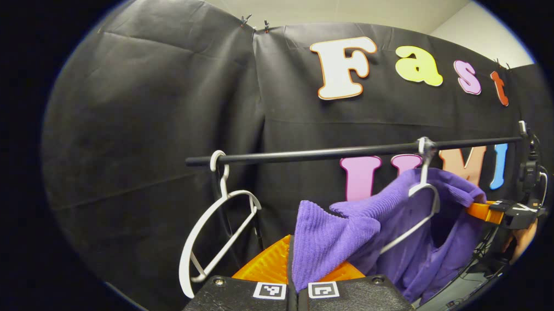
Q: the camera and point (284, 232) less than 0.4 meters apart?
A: no
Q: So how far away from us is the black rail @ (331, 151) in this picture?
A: Close to 0.237 meters.
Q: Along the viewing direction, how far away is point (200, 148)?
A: Around 0.414 meters.
